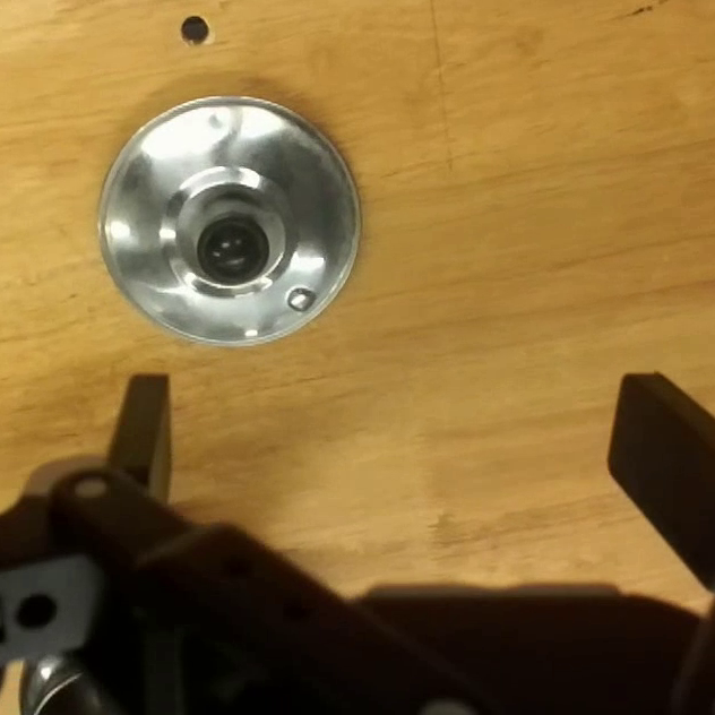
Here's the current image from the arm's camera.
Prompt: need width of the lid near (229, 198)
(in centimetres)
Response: 9.4 cm

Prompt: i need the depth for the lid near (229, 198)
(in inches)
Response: 11.5 in

